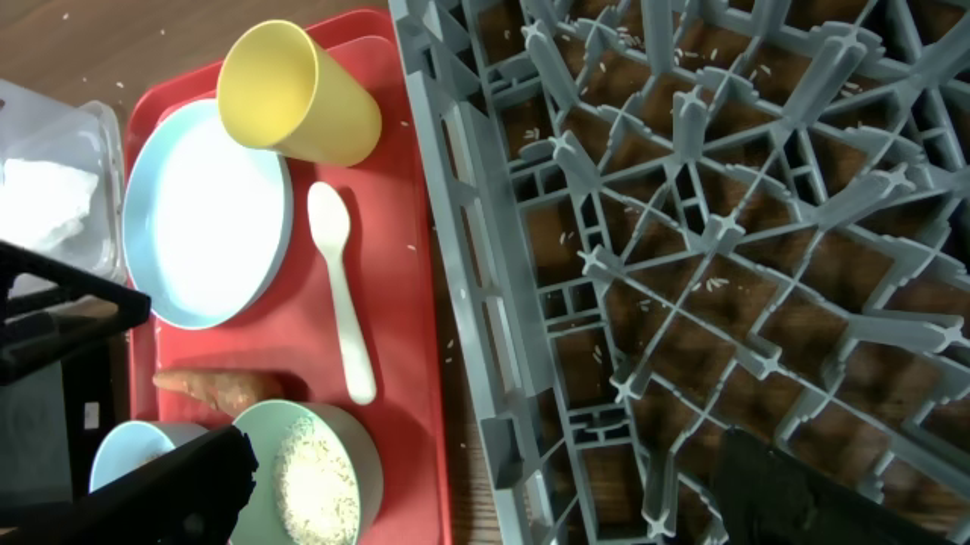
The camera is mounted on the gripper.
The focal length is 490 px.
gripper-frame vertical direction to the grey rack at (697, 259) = down
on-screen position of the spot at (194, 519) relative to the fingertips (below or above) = below
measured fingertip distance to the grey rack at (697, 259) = 20.7 centimeters
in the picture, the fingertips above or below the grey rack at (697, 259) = below
